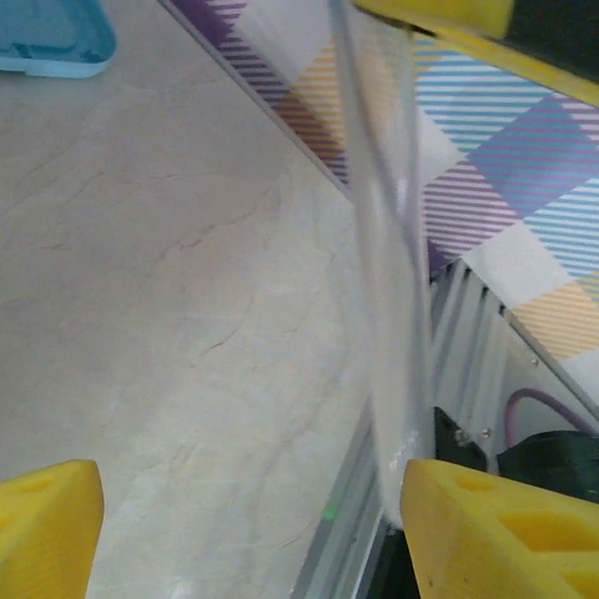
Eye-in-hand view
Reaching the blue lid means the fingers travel 14 cm left, 9 cm up and 31 cm forward.
